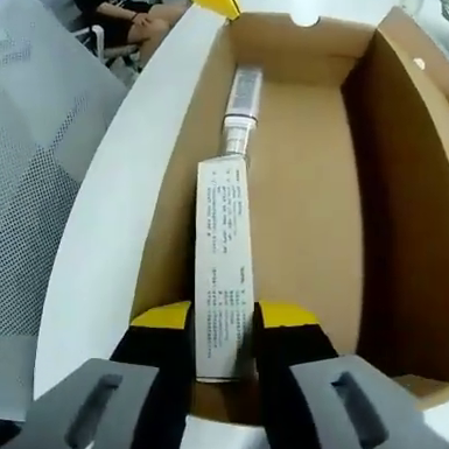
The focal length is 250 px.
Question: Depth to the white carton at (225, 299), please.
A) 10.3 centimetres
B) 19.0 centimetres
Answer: A

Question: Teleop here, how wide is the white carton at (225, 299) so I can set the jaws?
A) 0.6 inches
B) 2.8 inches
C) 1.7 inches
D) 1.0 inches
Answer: D

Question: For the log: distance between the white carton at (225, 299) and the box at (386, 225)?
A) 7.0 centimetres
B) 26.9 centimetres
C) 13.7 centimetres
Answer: C

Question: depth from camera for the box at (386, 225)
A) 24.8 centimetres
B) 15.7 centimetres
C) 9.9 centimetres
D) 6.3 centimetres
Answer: B

